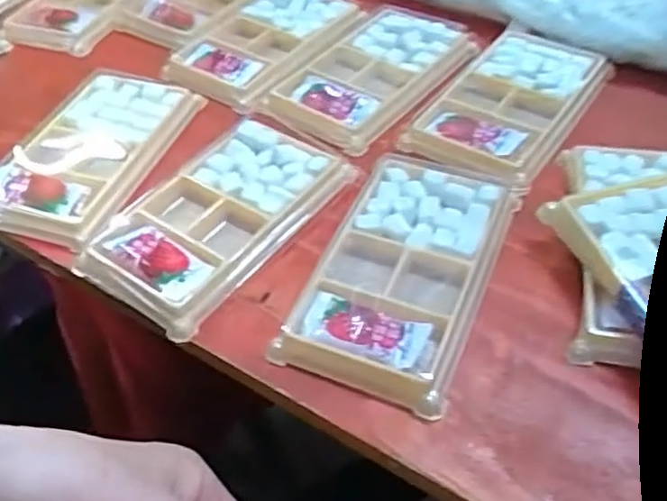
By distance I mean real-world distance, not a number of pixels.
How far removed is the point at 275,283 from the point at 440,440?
0.364 feet

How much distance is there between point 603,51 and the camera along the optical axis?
1.374 ft

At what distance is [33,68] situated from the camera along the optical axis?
47.6 cm

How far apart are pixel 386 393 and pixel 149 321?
120 millimetres

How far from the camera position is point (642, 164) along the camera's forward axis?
34.7 cm

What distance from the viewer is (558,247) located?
329 mm

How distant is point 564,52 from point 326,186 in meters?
0.192

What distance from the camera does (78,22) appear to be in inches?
19.37

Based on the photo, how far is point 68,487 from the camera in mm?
236

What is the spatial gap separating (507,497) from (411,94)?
0.253 meters

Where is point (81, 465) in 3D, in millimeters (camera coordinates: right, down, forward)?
(-92, 79, 242)

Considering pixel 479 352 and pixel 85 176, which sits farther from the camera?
pixel 85 176

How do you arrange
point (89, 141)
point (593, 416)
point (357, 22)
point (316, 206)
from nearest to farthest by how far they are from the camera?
point (593, 416), point (316, 206), point (89, 141), point (357, 22)

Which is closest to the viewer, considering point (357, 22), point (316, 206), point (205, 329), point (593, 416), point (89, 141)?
point (593, 416)

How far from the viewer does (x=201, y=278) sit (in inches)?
12.48

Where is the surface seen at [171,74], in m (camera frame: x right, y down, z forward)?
(-0.109, -0.118, 0.444)

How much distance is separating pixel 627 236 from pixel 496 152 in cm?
9.3

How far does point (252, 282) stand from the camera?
0.326 m

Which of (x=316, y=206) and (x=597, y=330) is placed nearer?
(x=597, y=330)

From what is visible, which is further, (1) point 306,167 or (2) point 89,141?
(2) point 89,141

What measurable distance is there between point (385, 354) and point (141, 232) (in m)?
0.144

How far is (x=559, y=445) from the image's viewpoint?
263 millimetres

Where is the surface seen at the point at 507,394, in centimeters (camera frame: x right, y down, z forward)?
(7.4, 6.1, 28.0)
